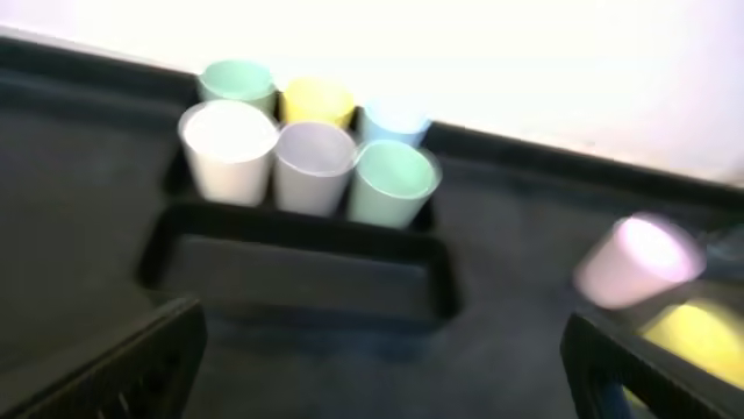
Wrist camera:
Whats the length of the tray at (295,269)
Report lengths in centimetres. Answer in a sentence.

I'd guess 26.5cm.

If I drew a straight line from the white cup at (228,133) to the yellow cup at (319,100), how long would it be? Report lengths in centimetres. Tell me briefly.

Approximately 11.4cm.

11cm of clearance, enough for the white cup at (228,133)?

yes

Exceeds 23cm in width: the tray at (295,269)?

no

